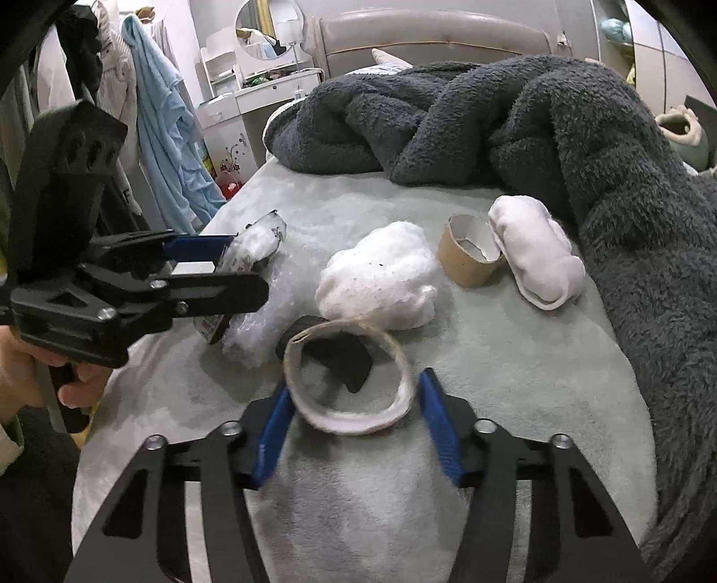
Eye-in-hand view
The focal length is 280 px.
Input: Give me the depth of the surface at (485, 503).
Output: Looks like 4.5 cm.
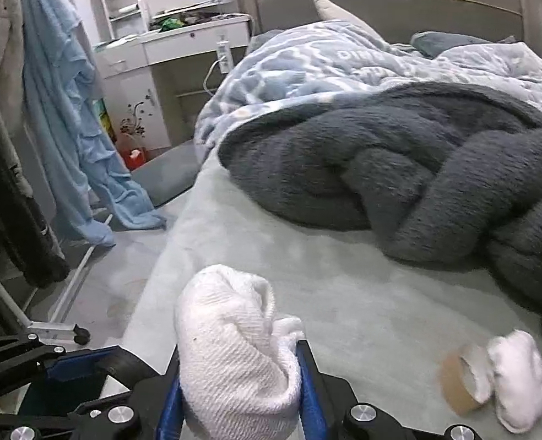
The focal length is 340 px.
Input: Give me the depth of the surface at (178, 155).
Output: Looks like 151.1 cm.
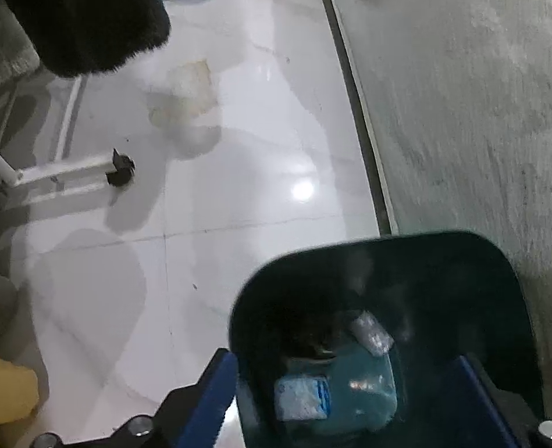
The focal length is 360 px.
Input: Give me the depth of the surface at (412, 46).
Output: Looks like 36.7 cm.
